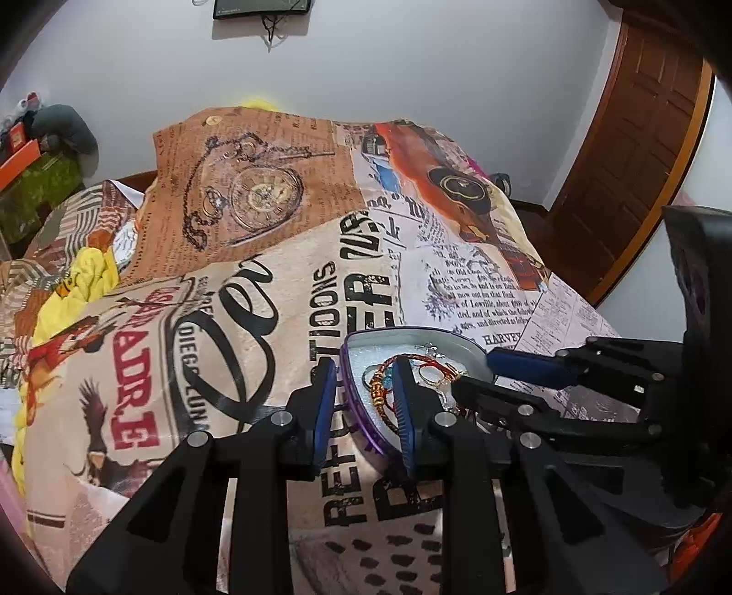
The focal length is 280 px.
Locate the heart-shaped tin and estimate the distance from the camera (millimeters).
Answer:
(388,333), 181 millimeters

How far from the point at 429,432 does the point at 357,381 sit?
0.279 feet

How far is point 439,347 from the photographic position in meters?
0.19

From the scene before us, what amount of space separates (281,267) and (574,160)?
87.23 inches

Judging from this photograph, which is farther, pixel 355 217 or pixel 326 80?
pixel 326 80

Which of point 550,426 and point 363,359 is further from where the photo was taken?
point 363,359

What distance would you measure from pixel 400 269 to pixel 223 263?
24.5 cm

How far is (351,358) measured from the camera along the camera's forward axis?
0.539 ft

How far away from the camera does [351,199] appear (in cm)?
39.8

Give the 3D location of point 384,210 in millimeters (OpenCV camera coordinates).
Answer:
(24, -111, 357)

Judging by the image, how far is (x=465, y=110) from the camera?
1.22 meters

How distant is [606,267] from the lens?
1.34 metres

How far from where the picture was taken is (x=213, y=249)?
37.5 cm

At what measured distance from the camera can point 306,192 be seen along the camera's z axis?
1.398ft

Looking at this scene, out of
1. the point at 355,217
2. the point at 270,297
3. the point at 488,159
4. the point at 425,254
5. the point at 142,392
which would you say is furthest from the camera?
the point at 488,159

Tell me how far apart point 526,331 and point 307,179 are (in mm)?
394

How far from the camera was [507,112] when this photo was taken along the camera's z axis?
4.098 ft

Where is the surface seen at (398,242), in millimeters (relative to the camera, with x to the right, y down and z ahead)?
(36, -58, 308)

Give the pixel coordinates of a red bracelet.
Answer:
(377, 386)
